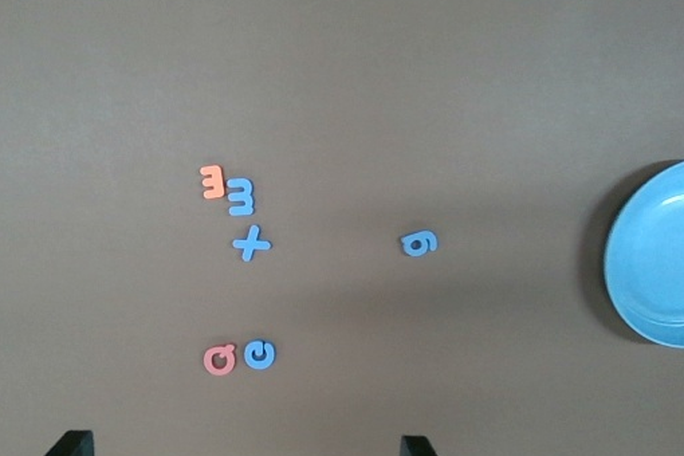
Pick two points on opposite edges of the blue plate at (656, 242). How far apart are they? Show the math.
True size ≈ 17.2 cm
Edges: (655, 176), (655, 341)
Apparent size = 341 − 176 = 165 px
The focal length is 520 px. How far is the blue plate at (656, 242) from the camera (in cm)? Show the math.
Depth = focal length × true size ÷ apparent size = 520 × 17.2 ÷ 165 = 54.2 cm
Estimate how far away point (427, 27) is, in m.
0.506
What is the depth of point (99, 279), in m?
0.547
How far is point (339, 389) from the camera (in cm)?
57.2
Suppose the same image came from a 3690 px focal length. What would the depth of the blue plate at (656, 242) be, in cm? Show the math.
Depth = focal length × true size ÷ apparent size = 3690 × 17.2 ÷ 165 = 384.7 cm
